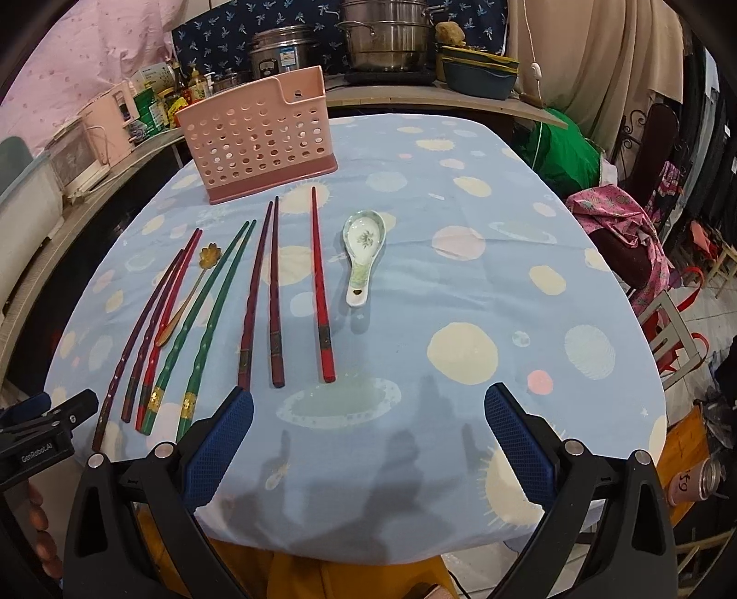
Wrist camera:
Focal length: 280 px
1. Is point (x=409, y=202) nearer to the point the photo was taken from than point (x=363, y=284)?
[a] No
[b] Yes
a
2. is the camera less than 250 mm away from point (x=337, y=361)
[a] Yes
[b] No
a
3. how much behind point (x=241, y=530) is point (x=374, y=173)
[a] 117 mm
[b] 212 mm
b
